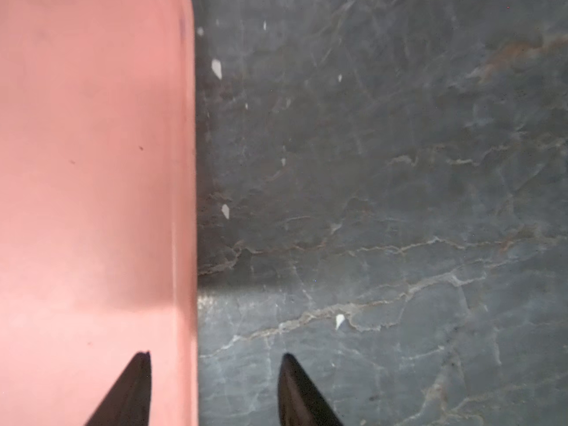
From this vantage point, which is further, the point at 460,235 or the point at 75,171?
the point at 460,235

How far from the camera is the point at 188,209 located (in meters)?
0.120

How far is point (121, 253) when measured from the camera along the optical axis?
0.114 m

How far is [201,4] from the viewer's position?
109mm

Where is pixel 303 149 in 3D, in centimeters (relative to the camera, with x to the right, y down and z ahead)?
(0.7, -2.7, 13.7)

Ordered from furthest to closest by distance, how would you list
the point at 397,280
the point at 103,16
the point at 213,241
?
the point at 397,280
the point at 213,241
the point at 103,16

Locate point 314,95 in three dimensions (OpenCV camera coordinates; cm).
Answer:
(1.2, -4.9, 13.3)

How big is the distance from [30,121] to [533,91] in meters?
0.226

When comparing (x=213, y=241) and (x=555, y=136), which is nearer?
(x=213, y=241)

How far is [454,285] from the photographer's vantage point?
18.1cm

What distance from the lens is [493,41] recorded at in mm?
158

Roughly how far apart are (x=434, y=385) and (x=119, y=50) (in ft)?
0.733

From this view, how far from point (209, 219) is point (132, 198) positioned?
34 mm

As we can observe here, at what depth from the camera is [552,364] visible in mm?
216

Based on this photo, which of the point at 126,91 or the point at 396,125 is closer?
the point at 126,91

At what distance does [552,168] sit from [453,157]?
0.056 metres

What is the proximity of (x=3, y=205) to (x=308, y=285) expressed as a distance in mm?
138

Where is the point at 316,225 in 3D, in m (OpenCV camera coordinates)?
(0.013, 0.005, 0.147)

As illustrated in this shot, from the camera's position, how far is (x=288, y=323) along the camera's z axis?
153 millimetres

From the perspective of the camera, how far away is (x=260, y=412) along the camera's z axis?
158 mm

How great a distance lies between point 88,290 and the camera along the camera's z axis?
112 mm

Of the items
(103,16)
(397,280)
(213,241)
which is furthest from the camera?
(397,280)

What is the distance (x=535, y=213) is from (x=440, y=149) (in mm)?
66
